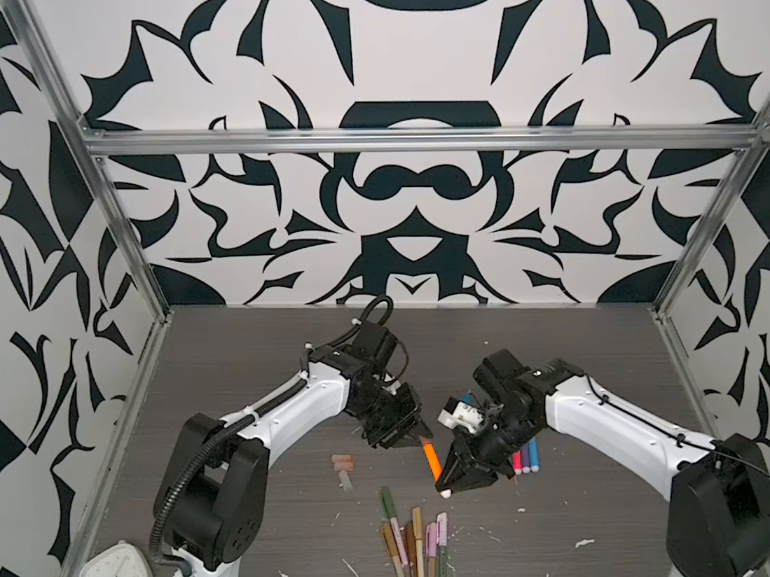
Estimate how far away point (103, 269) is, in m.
1.06
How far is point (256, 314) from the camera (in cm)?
125.7
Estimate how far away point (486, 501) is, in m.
0.93
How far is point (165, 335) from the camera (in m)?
1.22
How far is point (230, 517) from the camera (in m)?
0.50
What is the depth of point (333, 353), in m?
0.70
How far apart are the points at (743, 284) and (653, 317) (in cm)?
24.5
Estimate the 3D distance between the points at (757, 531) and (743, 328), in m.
0.65
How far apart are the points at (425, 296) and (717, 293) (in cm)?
61.0
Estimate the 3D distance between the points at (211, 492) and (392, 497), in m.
0.46
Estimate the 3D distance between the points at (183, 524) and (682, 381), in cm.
104.2
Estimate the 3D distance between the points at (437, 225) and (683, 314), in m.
0.62
